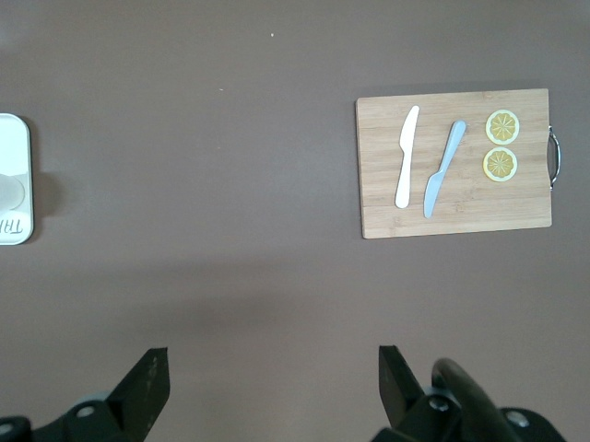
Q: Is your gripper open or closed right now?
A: My gripper is open, with a wide gap between its fingers.
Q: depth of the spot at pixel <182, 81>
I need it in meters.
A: 0.606 m.
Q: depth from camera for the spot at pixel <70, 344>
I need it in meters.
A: 0.619 m.
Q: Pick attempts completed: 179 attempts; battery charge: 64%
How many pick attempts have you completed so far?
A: I have completed 179 pick attempts.
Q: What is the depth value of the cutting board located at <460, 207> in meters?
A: 0.616 m.
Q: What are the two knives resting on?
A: They are resting on a wooden cutting board.
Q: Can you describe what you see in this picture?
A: Looking down past my black gripper fingers, I see a plain grey-brown surface with a wooden board holding a white knife, a blue knife and two lemon slices, plus part of a white object at the left edge.
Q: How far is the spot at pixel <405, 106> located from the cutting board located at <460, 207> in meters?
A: 0.199 m.
